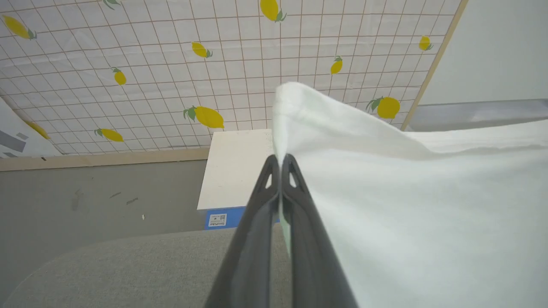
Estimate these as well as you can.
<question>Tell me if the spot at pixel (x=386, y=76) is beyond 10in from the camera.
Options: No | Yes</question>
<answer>Yes</answer>
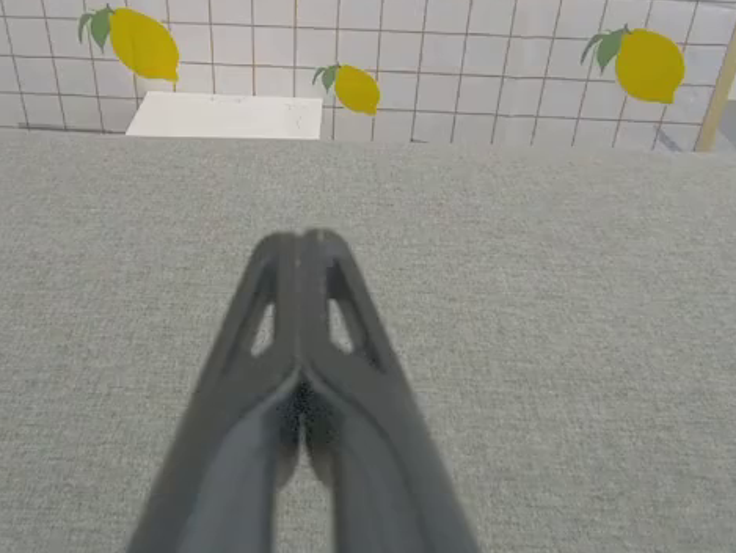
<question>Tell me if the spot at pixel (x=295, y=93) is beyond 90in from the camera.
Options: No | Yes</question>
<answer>No</answer>
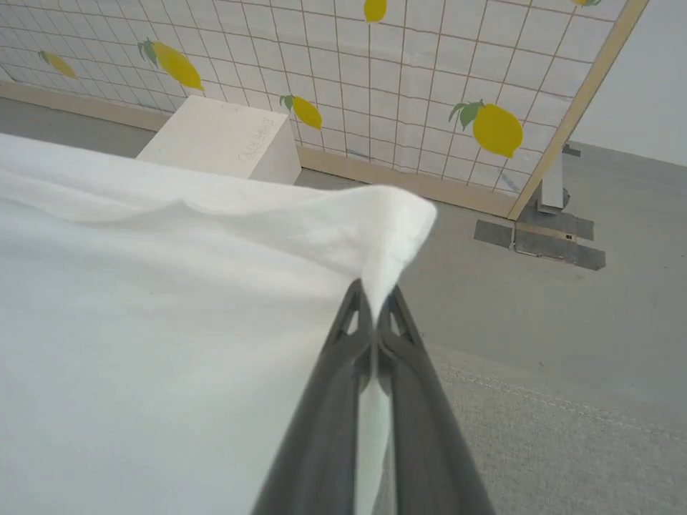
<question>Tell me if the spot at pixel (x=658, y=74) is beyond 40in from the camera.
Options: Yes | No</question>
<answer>No</answer>
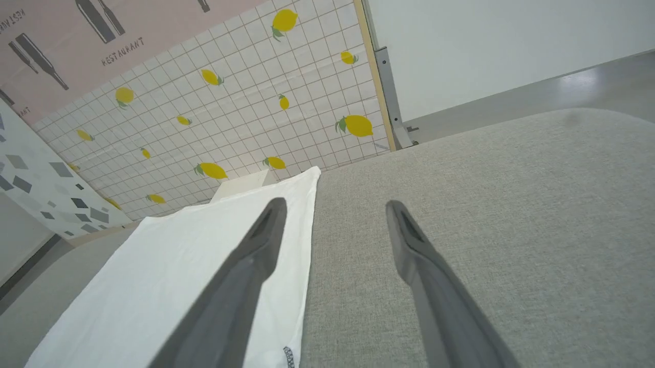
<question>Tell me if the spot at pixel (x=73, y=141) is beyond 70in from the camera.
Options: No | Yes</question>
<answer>No</answer>
